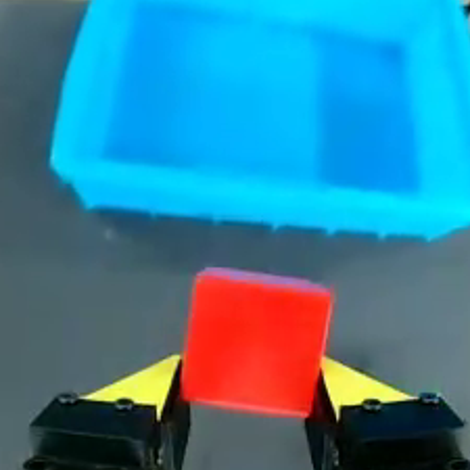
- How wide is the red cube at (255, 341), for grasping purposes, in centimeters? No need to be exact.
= 3
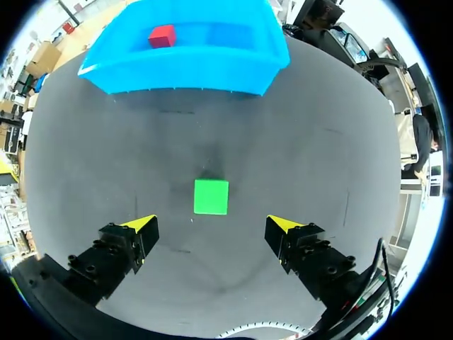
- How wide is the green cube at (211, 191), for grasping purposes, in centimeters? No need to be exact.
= 3
